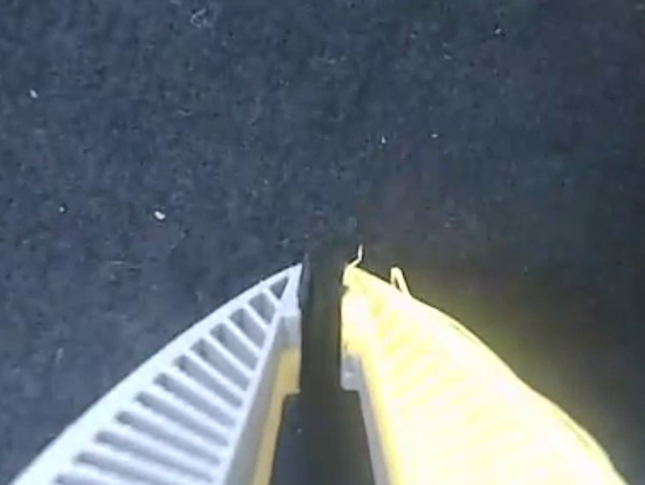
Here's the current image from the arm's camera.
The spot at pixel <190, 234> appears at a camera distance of 14 centimetres.
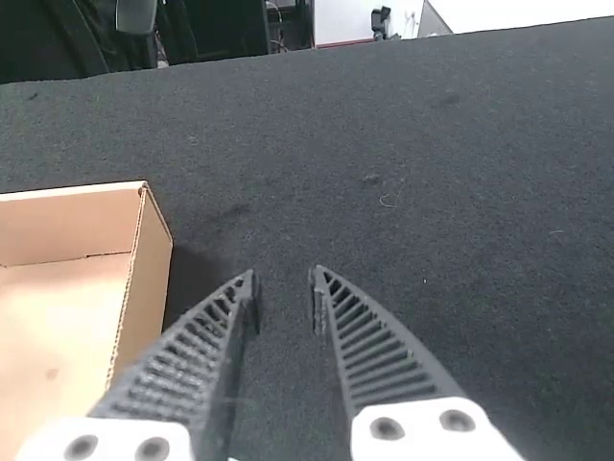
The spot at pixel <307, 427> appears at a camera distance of 19 centimetres.
